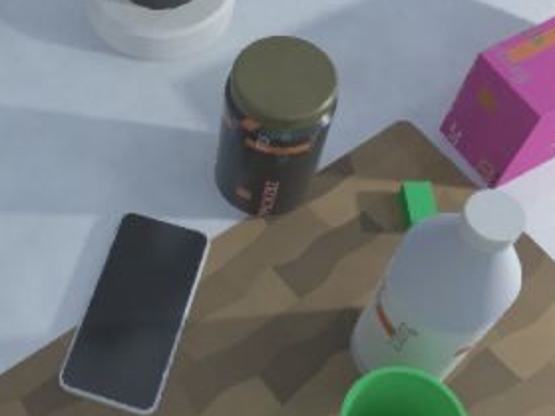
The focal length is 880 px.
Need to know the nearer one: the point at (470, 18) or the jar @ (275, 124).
The jar @ (275, 124)
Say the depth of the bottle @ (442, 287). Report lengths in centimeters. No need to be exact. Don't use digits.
Forty-nine centimetres
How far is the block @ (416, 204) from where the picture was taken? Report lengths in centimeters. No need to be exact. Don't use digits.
Sixty-seven centimetres
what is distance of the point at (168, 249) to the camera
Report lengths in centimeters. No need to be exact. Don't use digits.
Sixty-four centimetres
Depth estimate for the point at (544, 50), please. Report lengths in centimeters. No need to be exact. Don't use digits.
Sixty-six centimetres
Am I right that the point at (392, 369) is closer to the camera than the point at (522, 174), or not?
Yes
